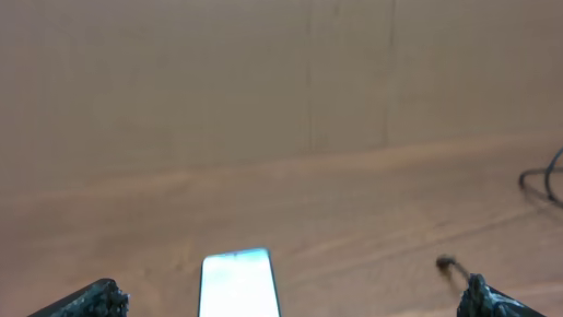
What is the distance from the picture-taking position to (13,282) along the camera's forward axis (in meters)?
0.396

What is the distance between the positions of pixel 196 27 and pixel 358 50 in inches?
10.39

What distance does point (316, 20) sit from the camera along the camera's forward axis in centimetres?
57.5

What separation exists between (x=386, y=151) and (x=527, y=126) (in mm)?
324

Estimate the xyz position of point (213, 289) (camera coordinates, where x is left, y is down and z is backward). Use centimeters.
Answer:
(6.7, 13.0, -35.2)

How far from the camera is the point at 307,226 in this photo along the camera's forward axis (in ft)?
1.483

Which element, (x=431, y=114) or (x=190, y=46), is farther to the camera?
(x=431, y=114)

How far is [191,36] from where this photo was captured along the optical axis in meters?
0.555

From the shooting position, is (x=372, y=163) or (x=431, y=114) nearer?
(x=372, y=163)

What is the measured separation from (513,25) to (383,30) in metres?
0.249

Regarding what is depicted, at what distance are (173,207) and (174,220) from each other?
0.038 meters

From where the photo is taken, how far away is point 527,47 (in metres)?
0.646

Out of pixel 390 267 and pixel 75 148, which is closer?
pixel 390 267

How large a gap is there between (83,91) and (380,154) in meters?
0.500

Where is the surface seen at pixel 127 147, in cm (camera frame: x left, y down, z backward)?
(25.6, -1.9, -60.3)

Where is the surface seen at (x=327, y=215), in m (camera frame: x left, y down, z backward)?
(-0.062, 0.077, -0.472)

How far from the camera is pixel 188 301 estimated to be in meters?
0.352

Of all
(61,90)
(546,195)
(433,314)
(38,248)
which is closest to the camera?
(433,314)

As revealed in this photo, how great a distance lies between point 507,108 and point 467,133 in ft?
0.306

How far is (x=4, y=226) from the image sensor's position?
1.654 ft

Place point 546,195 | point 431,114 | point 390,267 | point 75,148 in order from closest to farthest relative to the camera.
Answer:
point 390,267, point 546,195, point 75,148, point 431,114

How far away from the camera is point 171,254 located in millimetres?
423

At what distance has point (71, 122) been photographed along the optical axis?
0.576m
